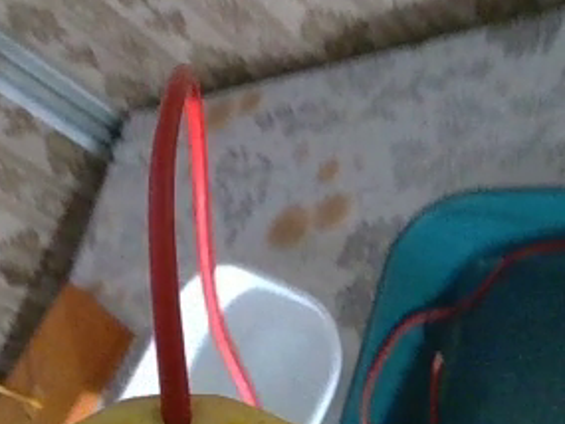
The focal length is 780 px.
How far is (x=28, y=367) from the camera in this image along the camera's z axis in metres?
0.735

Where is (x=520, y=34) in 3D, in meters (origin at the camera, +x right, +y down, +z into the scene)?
(0.168, -0.127, 0.572)

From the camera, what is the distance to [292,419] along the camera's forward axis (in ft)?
1.780

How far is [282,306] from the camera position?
0.570 metres

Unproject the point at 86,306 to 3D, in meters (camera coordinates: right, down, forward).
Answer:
(-0.185, 0.089, 0.722)

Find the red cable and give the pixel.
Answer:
[169,246]

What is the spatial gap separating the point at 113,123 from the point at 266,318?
40.9 centimetres

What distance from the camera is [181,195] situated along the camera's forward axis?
737mm

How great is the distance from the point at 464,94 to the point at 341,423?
0.263m

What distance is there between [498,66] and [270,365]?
0.269 m

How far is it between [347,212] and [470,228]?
138 mm

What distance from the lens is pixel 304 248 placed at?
0.609m

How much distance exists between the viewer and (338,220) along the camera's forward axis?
0.600 metres

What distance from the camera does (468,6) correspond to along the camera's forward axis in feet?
1.973

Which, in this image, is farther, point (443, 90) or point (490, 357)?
point (443, 90)

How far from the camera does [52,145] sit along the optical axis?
2.871 ft

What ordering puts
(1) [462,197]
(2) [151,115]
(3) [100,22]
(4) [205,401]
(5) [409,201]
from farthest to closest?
(2) [151,115] > (3) [100,22] > (5) [409,201] > (1) [462,197] > (4) [205,401]

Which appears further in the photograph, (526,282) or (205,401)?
(526,282)
